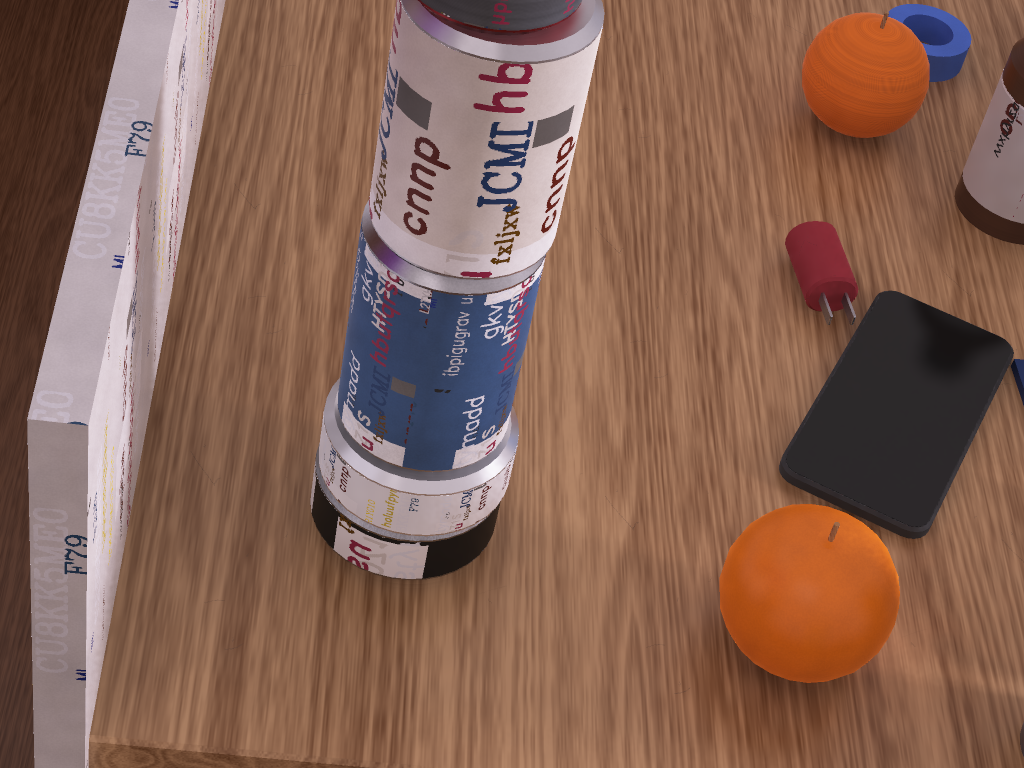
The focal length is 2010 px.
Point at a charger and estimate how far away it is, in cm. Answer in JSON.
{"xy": [822, 269], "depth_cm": 105.0}
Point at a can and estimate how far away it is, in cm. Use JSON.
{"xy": [478, 140], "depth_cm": 71.4}
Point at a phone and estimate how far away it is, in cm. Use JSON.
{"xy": [897, 414], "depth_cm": 100.4}
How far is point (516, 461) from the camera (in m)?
0.952
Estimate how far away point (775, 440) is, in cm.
99.0
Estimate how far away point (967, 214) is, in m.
1.137
